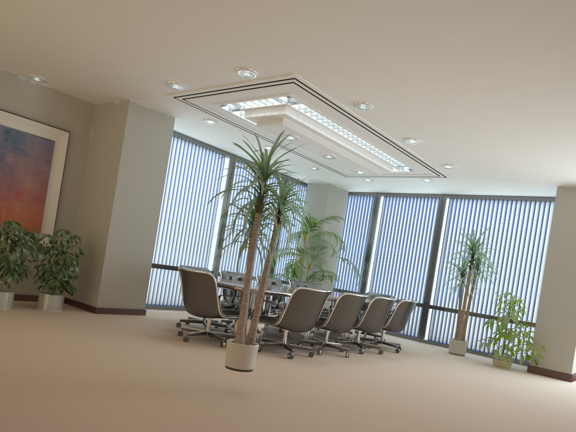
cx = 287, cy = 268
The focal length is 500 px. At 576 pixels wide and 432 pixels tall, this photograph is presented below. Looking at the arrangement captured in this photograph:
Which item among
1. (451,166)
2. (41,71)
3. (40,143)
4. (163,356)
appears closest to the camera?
(163,356)

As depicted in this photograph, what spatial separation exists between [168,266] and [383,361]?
408 cm

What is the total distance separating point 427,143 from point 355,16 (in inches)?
131

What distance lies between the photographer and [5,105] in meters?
6.59

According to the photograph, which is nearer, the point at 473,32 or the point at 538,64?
the point at 473,32

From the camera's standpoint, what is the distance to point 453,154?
23.5 feet

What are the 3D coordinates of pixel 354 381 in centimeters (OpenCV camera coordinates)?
(68, 115, 509)

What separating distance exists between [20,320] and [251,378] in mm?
2861

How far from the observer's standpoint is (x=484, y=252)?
8.92m

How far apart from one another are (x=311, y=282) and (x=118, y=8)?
7.31 m

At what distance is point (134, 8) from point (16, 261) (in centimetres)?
336

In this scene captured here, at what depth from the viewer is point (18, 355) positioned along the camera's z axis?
4.00 metres

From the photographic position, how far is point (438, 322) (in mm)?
10040

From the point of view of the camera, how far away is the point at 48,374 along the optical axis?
3.60 m

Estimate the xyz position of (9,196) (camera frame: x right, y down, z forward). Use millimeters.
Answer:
(-3771, -986, 6725)

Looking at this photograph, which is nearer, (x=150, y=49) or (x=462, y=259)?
(x=150, y=49)

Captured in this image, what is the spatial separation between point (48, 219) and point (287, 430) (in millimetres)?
5567

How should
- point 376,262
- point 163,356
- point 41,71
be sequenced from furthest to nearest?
point 376,262
point 41,71
point 163,356

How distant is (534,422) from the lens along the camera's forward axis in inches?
178

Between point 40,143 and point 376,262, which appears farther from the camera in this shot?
point 376,262

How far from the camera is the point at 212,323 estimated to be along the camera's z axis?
706 cm

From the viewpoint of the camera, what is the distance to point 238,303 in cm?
659

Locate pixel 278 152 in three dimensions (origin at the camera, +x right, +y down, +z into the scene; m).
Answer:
(-0.17, -2.05, 8.75)
